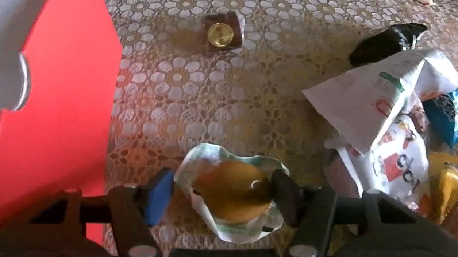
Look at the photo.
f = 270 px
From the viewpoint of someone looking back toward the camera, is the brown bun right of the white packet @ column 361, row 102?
yes

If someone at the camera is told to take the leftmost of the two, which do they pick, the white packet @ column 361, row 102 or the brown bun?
the brown bun

